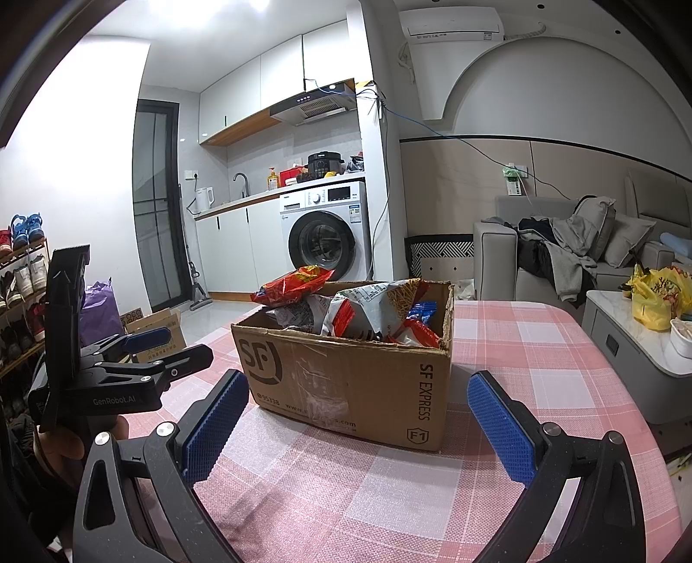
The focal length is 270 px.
Give the 3D distance separating the spot at [436, 188] and the spot at [381, 352]. Answer in centimeters.
Approximately 228 cm
Say the depth of the spot at [193, 244]. Answer in centimeters.
Approximately 271 cm
Based on this photo, what's the distance between the spot at [193, 244] and the spot at [241, 248] in centimeters?
Approximately 84 cm
I wonder if the spot at [395, 406] is further away from the camera than the spot at [436, 188].
No
Camera-wise, the spot at [301, 289] or the spot at [381, 352], which is closer?
The spot at [381, 352]
Camera distance of the spot at [241, 248] in centimeters?
Approximately 250 cm
